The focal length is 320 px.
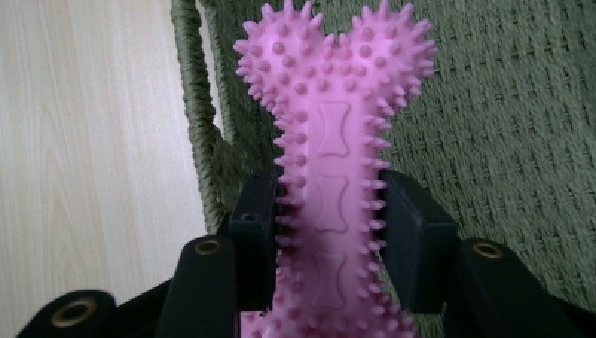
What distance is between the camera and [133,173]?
256 millimetres

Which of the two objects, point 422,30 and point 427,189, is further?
point 427,189

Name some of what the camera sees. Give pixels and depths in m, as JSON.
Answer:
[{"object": "toy", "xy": [335, 140], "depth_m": 0.076}]

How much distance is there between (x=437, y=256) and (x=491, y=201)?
0.183 m

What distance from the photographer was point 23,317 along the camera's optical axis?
259 millimetres

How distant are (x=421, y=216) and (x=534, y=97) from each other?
0.708 ft

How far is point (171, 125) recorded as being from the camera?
25.5 centimetres

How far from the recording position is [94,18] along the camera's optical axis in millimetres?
271

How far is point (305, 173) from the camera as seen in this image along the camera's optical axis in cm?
7.7

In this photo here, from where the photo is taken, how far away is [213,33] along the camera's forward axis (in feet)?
0.589

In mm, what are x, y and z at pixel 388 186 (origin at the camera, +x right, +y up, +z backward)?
(23, -5, -82)

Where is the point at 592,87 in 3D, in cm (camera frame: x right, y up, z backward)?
(20.0, 5.5, -22.0)

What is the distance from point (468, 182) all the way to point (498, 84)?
72 millimetres

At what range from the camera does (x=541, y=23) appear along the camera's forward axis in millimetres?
225

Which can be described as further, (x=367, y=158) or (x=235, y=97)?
(x=235, y=97)

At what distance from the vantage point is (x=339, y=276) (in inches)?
2.93

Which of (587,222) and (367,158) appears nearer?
(367,158)
